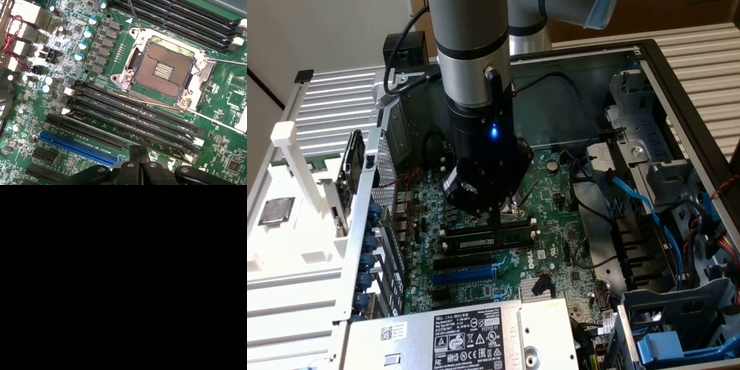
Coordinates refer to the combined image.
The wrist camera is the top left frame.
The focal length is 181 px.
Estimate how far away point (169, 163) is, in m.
0.21
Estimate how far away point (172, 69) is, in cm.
20.7
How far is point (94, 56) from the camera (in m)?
0.20
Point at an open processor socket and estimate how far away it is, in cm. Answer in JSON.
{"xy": [161, 69], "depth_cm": 20.6}
